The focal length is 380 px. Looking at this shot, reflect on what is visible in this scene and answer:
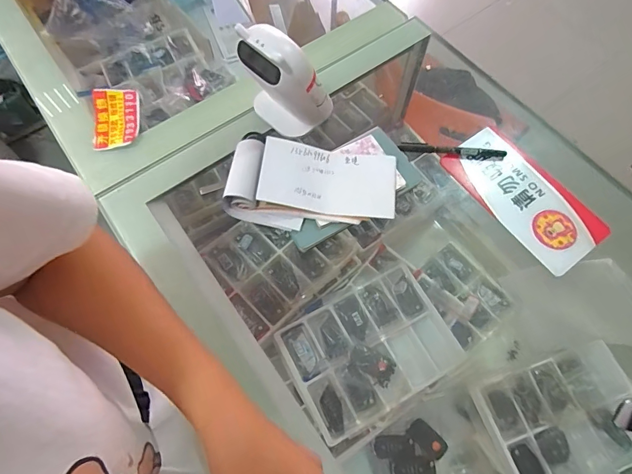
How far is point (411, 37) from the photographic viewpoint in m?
0.575

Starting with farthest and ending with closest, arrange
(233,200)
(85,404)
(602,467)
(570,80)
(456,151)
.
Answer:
(570,80) → (602,467) → (456,151) → (233,200) → (85,404)

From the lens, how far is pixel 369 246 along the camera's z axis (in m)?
0.687

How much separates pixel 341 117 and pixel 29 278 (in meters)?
0.658

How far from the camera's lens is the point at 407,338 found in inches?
22.89

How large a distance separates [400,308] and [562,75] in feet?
5.294

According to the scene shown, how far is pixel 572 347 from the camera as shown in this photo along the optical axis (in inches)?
26.14

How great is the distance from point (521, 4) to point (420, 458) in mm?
2107

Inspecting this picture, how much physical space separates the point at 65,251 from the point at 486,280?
690 millimetres

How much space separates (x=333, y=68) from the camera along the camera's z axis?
57.0 centimetres

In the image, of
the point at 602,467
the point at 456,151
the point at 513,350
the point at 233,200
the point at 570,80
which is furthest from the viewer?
the point at 570,80

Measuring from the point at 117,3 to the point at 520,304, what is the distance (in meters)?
1.137

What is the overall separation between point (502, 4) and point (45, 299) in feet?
7.411

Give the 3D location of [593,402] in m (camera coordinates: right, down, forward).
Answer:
(0.435, 0.259, 0.600)

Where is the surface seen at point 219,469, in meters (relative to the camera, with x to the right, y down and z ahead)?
(-0.061, 0.147, 0.242)

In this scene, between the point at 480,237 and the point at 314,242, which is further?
the point at 480,237

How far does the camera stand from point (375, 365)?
55.1 cm

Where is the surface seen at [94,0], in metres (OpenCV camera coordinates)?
(-0.531, -0.566, 0.915)

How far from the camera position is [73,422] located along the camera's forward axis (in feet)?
0.641

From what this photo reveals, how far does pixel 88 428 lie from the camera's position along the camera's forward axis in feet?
0.666

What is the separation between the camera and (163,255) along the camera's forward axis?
1.544ft

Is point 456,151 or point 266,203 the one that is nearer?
point 266,203

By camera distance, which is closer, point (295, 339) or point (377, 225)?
point (295, 339)
